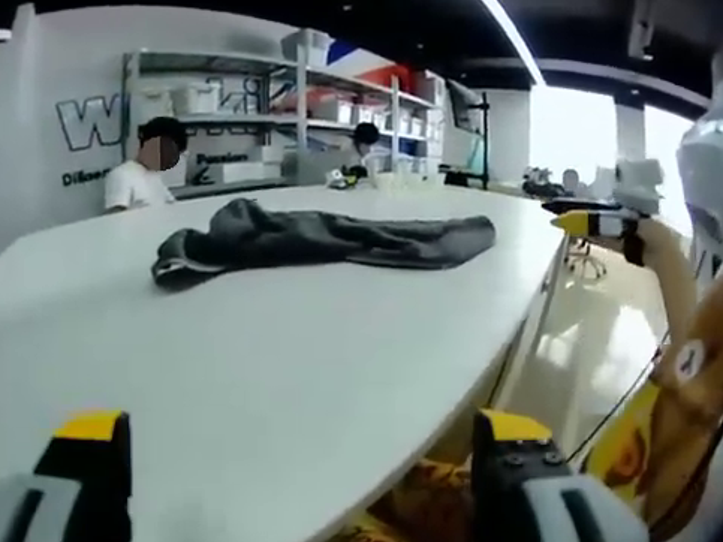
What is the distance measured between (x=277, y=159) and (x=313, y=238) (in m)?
3.055

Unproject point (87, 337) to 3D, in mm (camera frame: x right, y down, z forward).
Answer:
(-268, 67, 220)

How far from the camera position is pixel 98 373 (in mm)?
180

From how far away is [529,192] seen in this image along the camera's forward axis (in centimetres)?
335.0

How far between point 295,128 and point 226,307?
394.8 cm

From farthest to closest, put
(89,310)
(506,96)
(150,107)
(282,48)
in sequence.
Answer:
(506,96) → (282,48) → (150,107) → (89,310)

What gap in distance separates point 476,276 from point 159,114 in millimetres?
2742

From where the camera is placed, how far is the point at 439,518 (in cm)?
32.1

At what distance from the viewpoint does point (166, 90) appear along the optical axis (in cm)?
198.6

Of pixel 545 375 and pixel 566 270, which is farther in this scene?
pixel 566 270

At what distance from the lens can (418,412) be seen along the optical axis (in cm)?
19.3

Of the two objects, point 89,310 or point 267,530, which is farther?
point 89,310

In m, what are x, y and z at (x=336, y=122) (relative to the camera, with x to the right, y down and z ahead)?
(-0.287, -1.946, 3.797)

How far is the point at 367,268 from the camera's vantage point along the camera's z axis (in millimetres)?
447

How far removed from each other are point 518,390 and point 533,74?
229.24 inches

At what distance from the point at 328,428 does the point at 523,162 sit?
6.502 metres

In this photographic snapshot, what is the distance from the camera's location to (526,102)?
5005mm

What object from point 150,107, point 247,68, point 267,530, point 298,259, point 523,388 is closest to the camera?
point 267,530

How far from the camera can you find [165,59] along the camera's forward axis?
1975 mm

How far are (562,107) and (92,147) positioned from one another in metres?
7.159

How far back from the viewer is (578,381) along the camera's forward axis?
1.414 meters

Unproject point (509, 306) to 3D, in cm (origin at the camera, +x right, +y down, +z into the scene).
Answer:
(18.1, 4.1, 35.2)

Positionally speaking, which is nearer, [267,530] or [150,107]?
[267,530]
